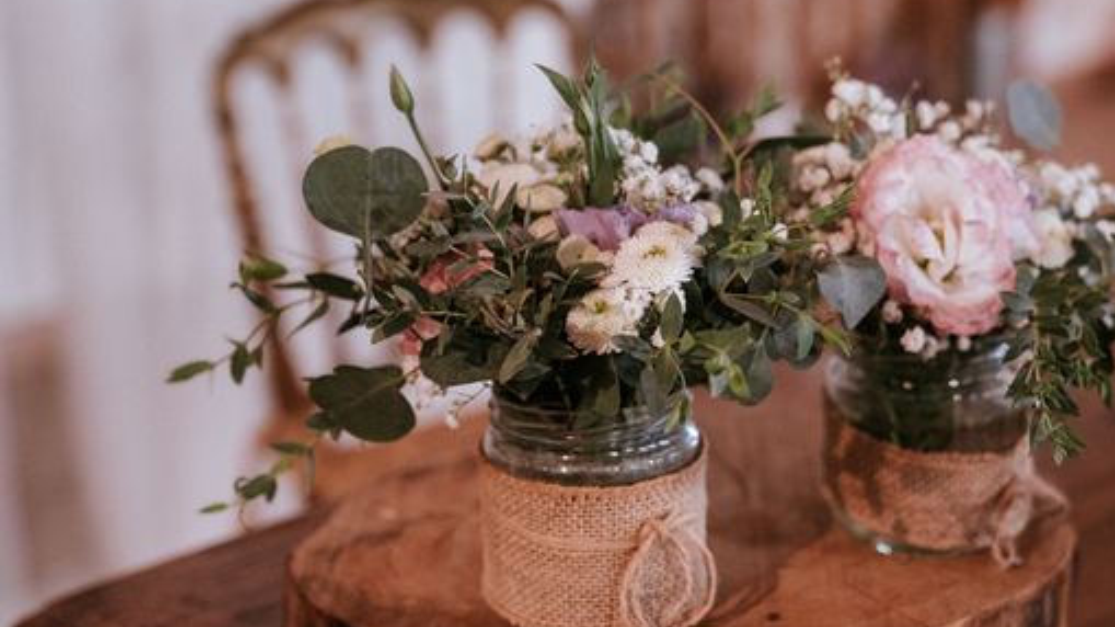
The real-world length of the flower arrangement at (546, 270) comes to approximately 27.2 cm.
